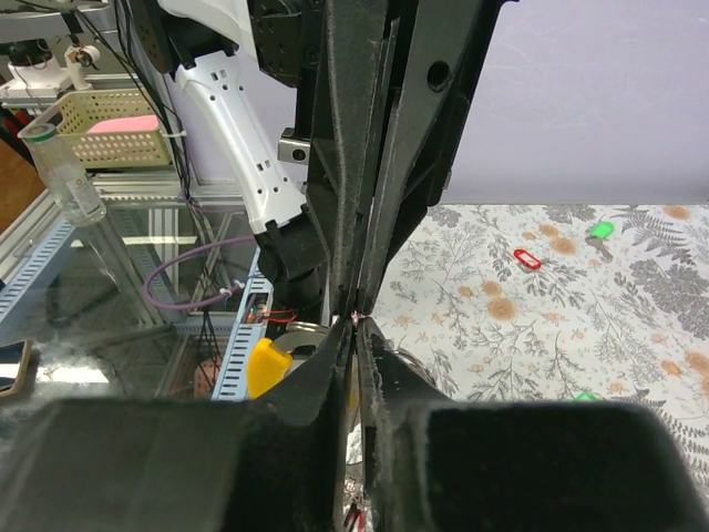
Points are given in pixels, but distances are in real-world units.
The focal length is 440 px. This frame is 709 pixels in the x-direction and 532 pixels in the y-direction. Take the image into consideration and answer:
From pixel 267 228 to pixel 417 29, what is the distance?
14.82 inches

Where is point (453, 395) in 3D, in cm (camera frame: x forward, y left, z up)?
(50.7, -11.2, -14.5)

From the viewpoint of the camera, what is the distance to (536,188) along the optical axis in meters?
0.82

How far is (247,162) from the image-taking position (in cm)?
47.8

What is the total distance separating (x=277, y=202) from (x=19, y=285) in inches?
18.26

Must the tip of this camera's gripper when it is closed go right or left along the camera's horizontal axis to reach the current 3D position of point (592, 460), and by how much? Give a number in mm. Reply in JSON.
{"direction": "right", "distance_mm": 18}

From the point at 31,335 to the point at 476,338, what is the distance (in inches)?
23.69

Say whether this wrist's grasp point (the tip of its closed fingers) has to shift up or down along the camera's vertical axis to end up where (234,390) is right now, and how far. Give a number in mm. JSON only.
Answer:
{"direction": "down", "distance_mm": 125}

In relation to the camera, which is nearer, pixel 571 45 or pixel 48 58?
pixel 571 45

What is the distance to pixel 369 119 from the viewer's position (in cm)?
13.9

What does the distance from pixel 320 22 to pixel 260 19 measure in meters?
0.15

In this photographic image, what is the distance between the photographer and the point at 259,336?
0.57 meters

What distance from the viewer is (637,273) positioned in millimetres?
639

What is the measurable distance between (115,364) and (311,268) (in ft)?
0.92

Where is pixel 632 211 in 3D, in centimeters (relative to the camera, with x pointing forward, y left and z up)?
(74.4, -47.4, 10.4)

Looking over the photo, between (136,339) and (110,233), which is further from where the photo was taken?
(110,233)

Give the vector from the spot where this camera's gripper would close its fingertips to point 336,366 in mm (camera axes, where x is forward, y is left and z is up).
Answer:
(-51, 4, -3)

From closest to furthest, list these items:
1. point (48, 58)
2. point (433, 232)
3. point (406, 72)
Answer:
1. point (406, 72)
2. point (433, 232)
3. point (48, 58)

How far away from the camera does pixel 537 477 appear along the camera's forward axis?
31 mm

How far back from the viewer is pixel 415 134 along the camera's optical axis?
14.0 centimetres

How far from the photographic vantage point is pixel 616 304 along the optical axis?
0.60 metres

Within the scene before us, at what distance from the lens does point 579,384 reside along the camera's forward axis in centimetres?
51.2

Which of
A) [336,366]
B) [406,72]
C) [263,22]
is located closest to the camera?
[336,366]

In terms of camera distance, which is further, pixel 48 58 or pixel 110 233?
pixel 48 58

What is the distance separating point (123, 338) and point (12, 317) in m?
0.18

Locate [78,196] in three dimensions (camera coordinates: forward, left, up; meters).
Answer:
(0.713, 0.465, 0.123)

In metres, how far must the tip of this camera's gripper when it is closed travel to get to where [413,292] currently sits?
0.48
